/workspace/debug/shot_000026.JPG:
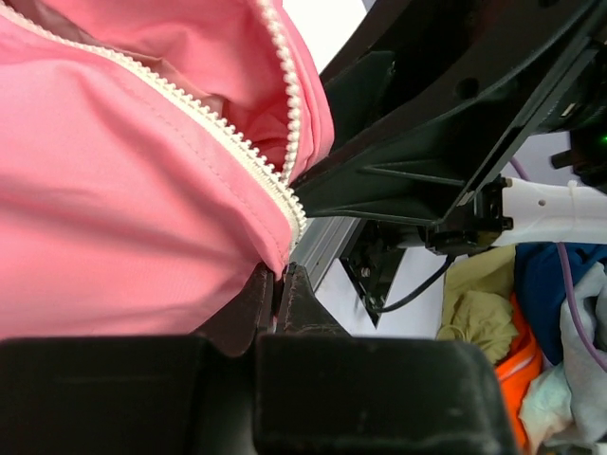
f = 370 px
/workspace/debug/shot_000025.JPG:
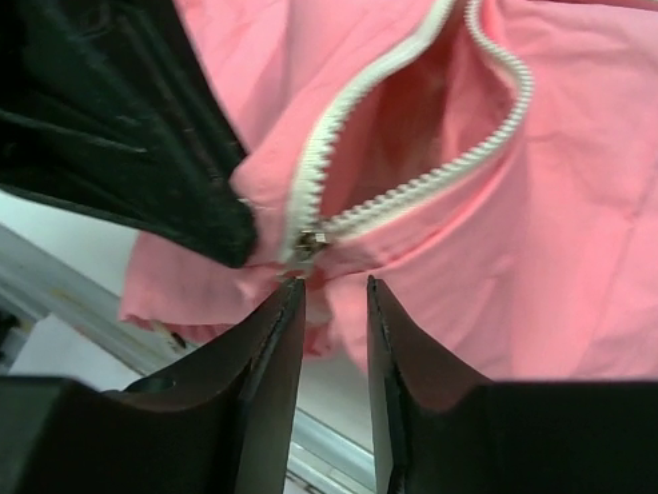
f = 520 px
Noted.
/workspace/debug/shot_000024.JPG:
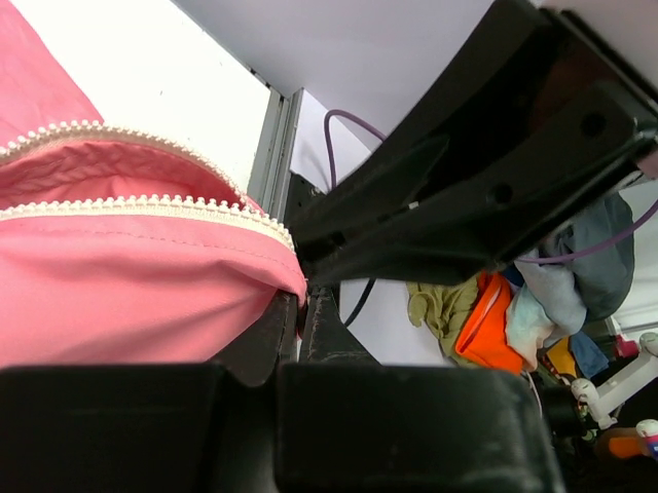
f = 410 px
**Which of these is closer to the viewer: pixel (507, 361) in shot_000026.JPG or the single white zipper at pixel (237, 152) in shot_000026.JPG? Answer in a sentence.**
Depth-wise, of pixel (507, 361) in shot_000026.JPG and the single white zipper at pixel (237, 152) in shot_000026.JPG, the nearer is the single white zipper at pixel (237, 152) in shot_000026.JPG.

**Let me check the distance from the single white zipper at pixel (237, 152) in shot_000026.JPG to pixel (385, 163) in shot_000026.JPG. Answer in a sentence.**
Pixel (385, 163) in shot_000026.JPG lies at a distance from the single white zipper at pixel (237, 152) in shot_000026.JPG of about 58 mm.

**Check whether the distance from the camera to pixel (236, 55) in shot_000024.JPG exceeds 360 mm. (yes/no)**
Yes

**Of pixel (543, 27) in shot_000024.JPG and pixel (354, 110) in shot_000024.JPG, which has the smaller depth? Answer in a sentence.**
Between pixel (543, 27) in shot_000024.JPG and pixel (354, 110) in shot_000024.JPG, the lens is nearest to pixel (543, 27) in shot_000024.JPG.

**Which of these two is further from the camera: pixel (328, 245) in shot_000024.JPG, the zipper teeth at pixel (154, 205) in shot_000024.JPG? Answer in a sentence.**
Ranking pixel (328, 245) in shot_000024.JPG and the zipper teeth at pixel (154, 205) in shot_000024.JPG by depth, the farther comes out as pixel (328, 245) in shot_000024.JPG.

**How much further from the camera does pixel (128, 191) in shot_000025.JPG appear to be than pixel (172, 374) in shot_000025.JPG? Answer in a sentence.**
The camera's distance to pixel (128, 191) in shot_000025.JPG is greater than its distance to pixel (172, 374) in shot_000025.JPG by 66 mm.

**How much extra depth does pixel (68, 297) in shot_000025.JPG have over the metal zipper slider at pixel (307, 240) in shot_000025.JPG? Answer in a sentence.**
Measured from the camera, pixel (68, 297) in shot_000025.JPG sits behind the metal zipper slider at pixel (307, 240) in shot_000025.JPG by 293 mm.

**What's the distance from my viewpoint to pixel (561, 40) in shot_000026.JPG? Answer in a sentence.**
The estimated depth of pixel (561, 40) in shot_000026.JPG from the camera is 116 mm.

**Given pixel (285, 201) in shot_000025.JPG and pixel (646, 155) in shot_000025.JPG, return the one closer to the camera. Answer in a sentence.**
Of pixel (285, 201) in shot_000025.JPG and pixel (646, 155) in shot_000025.JPG, the shallower in depth is pixel (285, 201) in shot_000025.JPG.

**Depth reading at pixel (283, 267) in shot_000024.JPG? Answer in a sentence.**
The distance from the camera to pixel (283, 267) in shot_000024.JPG is 131 mm.

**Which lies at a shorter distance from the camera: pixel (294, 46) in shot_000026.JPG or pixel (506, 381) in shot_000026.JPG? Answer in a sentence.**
Of pixel (294, 46) in shot_000026.JPG and pixel (506, 381) in shot_000026.JPG, the lower depth value goes to pixel (294, 46) in shot_000026.JPG.

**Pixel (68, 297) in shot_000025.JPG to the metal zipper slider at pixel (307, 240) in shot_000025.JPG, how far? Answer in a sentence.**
The real-world distance between pixel (68, 297) in shot_000025.JPG and the metal zipper slider at pixel (307, 240) in shot_000025.JPG is approximately 361 mm.

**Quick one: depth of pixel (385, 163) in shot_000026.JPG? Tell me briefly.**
The depth at pixel (385, 163) in shot_000026.JPG is 144 mm.

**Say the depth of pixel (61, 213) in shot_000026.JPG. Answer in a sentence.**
The estimated depth of pixel (61, 213) in shot_000026.JPG from the camera is 127 mm.

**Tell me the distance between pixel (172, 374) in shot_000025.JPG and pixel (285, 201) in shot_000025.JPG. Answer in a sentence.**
The segment joining pixel (172, 374) in shot_000025.JPG and pixel (285, 201) in shot_000025.JPG has a length of 66 mm.

